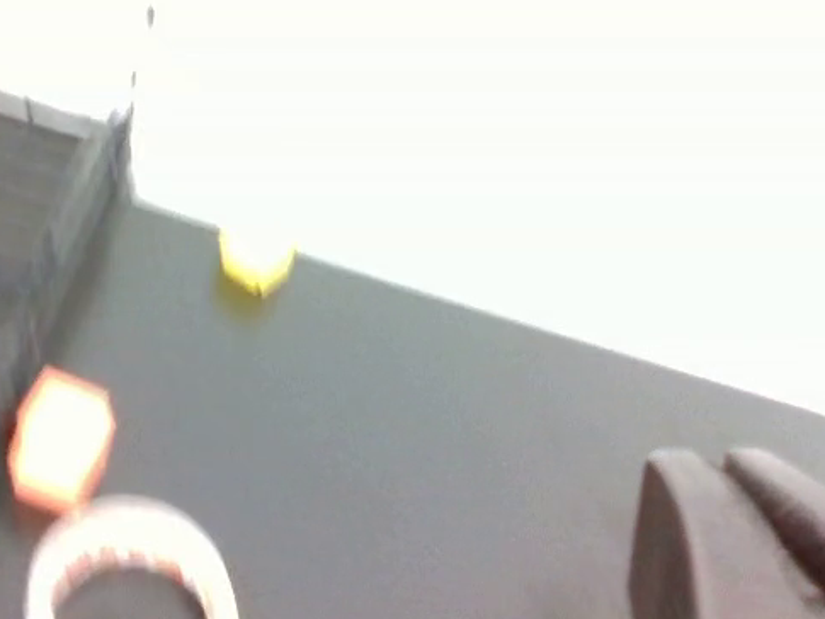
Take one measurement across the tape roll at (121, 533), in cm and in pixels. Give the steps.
True size ≈ 9.3 cm
Opposite edges: (31, 565), (223, 565)
Size in the image = 223 − 31 = 192 px
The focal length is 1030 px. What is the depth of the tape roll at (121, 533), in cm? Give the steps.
Depth = focal length × true size / size in the image = 1030 × 9.3 / 192 = 49.9 cm
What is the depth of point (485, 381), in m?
0.710
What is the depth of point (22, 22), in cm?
73.2
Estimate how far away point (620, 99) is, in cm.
70.4
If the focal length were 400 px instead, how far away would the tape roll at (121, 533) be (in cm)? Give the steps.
Depth = focal length × true size / size in the image = 400 × 9.3 / 192 = 19.4 cm
